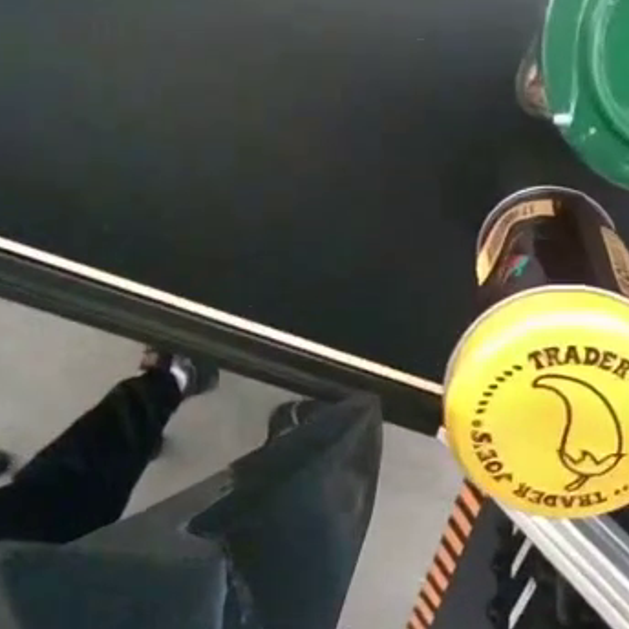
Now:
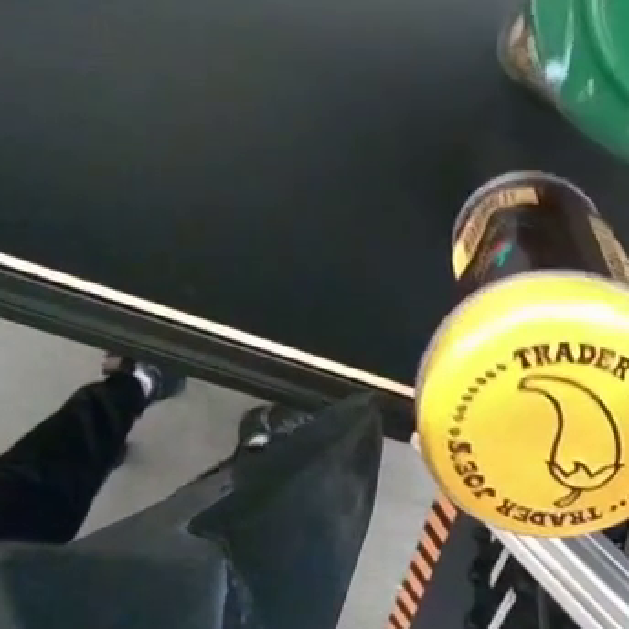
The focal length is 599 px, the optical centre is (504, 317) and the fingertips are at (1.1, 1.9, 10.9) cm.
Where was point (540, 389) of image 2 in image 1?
[552, 387]
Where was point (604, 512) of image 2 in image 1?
[608, 496]
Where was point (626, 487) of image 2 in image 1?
[627, 474]
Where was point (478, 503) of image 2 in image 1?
[497, 486]
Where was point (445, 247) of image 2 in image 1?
[470, 251]
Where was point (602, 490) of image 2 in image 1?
[606, 477]
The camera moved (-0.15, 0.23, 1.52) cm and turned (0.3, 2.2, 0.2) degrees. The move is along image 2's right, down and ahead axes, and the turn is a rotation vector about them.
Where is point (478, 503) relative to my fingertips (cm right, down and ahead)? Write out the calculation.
Same point in image 1: (497, 486)
Lens distortion: small
With the camera's turn undone = (497, 486) rotated by (-0.3, -2.2, -0.2) degrees = (475, 490)
Shift in y = 490 - 503 = -13 px
Pixels from centre = 490 - 317 = 173 px
Depth = (focal length * move down - pixels from centre * move ahead) / shift = (599 * 0.23 - 173 * 1.52) / (-13) = (137.77 - 262.96) / (-13) = -125.19 / (-13) = 9.6 cm
Right of the camera = (x - centre x) * depth / focal length = (478 - 504) * 9.6 / 599 = -0.4 cm
Down from the camera = (y - centre y) * depth / focal length = (503 - 317) * 9.6 / 599 = 3.0 cm
From the fingertips = (right, down, depth) - fingertips = (-0.4, 3.0, 9.6) - (1.1, 1.9, 10.9) = (-1.5, 1.1, -1.3) cm
Between the fingers? yes
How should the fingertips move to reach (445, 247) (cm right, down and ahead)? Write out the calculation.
Same point in image 1: (470, 251)
Lens distortion: small, but there's too little parallax to triangulate reliably
Estimated depth: about 21.1 cm
Right of the camera = (x - centre x) * depth / focal length = (445 - 504) * 21.1 / 599 = -2.1 cm
Down from the camera = (y - centre y) * depth / focal length = (247 - 317) * 21.1 / 599 = -2.5 cm
From the fingertips = (right, down, depth) - fingertips = (-2.1, -2.5, 21.1) - (1.1, 1.9, 10.9) = (-3.2, -4.4, 10.2) cm
Between the fingers? no
